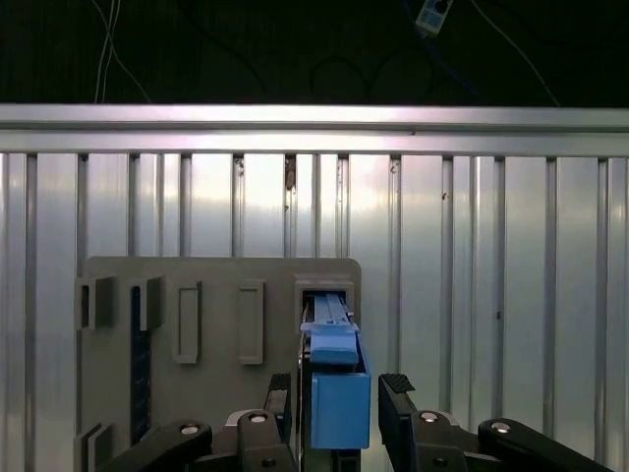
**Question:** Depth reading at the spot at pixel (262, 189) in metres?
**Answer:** 0.298 m

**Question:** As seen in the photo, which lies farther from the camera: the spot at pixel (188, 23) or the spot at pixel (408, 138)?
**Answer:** the spot at pixel (188, 23)

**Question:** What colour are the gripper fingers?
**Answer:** The gripper fingers are black.

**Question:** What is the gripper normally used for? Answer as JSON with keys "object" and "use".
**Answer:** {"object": "gripper", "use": "grasping and holding objects"}

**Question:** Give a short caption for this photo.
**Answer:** Gripper near a blue part on a grooved metal surface

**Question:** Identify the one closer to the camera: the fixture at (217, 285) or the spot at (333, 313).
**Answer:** the spot at (333, 313)

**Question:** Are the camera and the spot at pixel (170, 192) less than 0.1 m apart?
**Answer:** no

